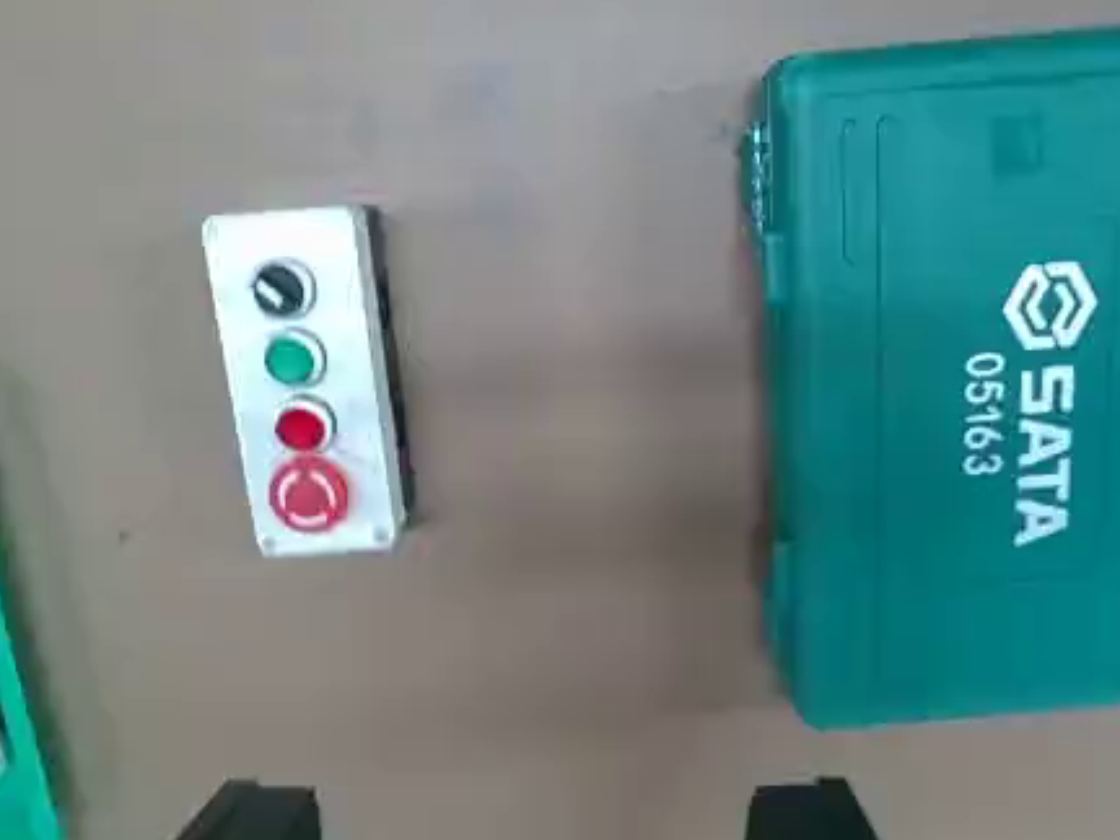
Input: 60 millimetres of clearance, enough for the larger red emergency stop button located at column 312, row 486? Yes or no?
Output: Yes
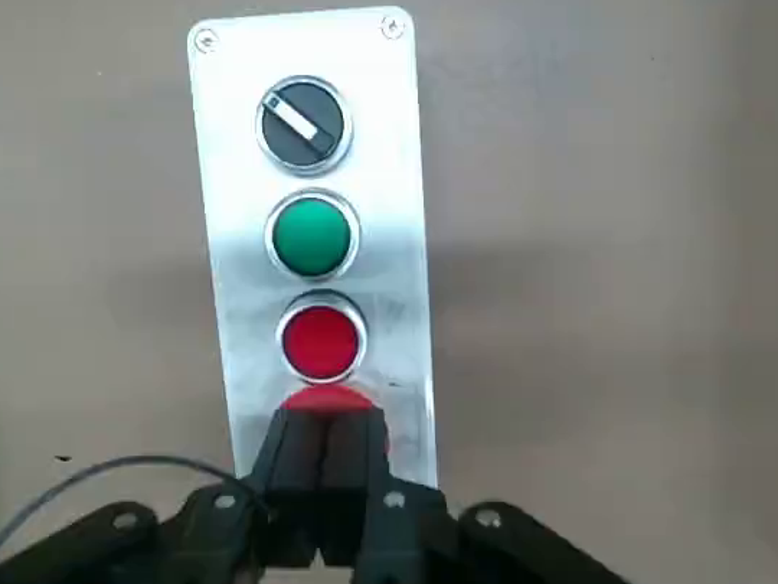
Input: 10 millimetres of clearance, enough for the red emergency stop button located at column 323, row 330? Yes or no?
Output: No
